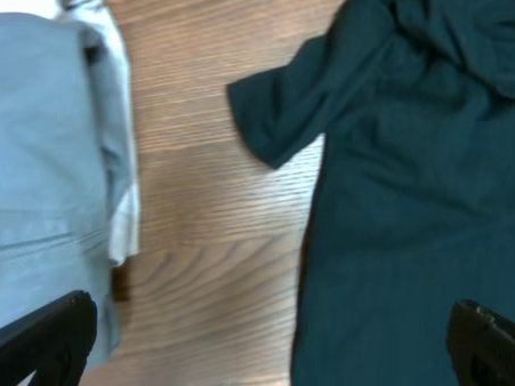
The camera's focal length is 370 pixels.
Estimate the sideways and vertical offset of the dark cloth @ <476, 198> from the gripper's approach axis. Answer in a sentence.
To center the dark cloth @ <476, 198> on the tool axis, the gripper moves 0.183 m right and 0.088 m down.
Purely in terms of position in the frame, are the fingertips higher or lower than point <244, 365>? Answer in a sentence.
The fingertips are higher in the frame.
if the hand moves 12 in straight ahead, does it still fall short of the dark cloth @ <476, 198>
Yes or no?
no
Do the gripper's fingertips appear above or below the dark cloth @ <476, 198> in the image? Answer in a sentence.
In the image, the gripper's fingertips are below the dark cloth @ <476, 198>.
